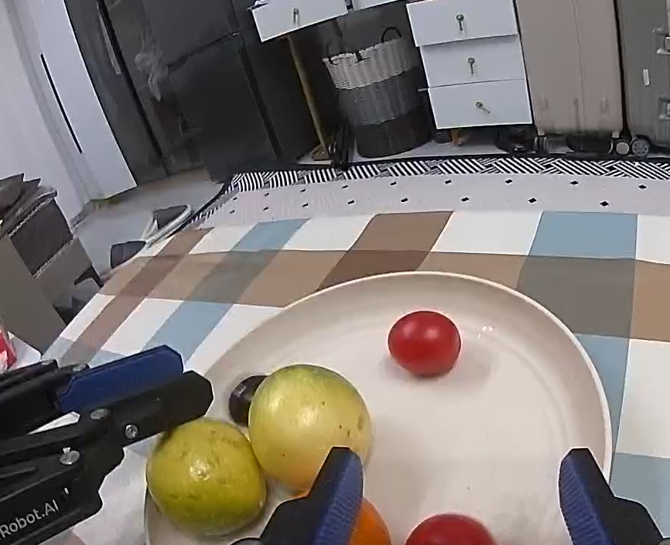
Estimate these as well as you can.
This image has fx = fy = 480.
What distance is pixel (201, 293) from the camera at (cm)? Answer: About 37.7 cm
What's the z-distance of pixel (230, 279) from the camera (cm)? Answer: About 37.5 cm
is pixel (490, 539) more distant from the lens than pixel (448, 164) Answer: No
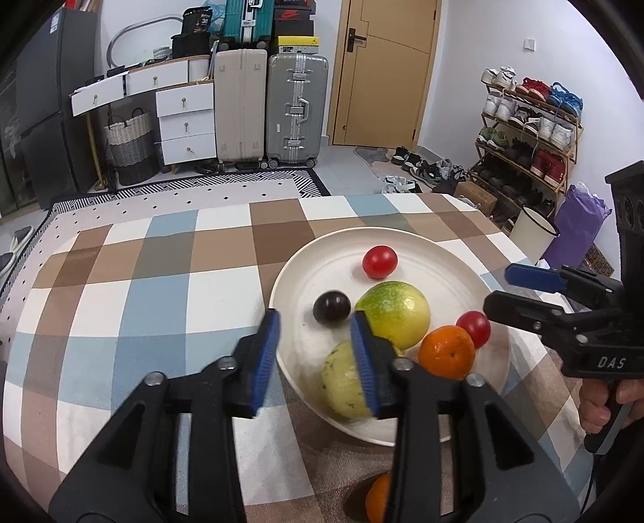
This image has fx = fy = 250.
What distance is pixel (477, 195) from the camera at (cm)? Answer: About 117.3 cm
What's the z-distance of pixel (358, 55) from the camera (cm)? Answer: About 148.3 cm
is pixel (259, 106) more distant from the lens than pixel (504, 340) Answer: Yes
